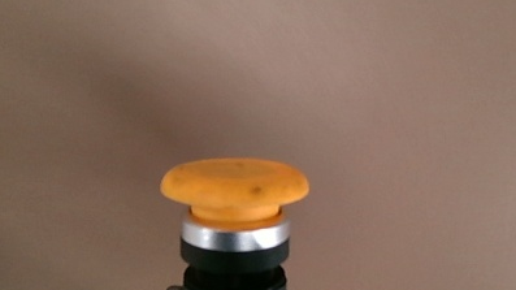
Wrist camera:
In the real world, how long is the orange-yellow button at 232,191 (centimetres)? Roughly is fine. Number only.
4

